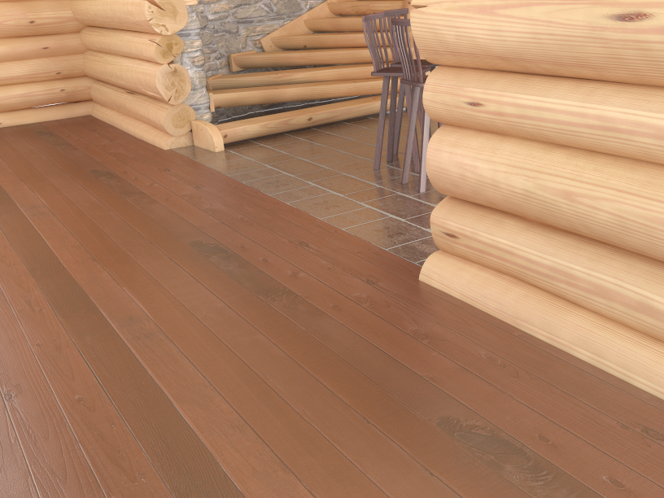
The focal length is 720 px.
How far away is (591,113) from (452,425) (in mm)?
1384

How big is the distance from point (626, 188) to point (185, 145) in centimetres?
581

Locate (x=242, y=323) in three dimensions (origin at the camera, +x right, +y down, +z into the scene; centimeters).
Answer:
(-46, 38, 375)

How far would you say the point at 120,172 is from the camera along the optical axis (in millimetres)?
6945

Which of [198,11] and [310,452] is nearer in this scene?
[310,452]

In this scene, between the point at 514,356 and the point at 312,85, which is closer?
the point at 514,356

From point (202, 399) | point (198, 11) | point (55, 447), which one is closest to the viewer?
point (55, 447)

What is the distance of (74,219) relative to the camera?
5640 mm

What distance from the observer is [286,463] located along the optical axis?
2643 millimetres

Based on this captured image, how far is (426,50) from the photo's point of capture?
3738 millimetres

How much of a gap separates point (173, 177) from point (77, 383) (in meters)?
3.60

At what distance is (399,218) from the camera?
16.9ft

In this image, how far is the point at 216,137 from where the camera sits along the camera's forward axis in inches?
295

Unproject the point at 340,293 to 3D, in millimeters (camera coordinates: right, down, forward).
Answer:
(48, 247, 4012)

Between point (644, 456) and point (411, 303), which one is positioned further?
point (411, 303)

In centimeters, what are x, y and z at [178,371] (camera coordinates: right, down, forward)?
(-70, 56, 333)

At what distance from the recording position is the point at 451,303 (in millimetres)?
3800

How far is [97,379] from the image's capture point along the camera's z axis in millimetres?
3310

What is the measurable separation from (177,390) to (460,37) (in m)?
2.09

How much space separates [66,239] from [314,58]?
4829 mm

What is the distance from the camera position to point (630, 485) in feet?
7.85

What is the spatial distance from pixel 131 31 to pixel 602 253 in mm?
6760

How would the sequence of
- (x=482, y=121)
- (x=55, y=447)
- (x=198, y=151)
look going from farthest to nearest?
(x=198, y=151), (x=482, y=121), (x=55, y=447)
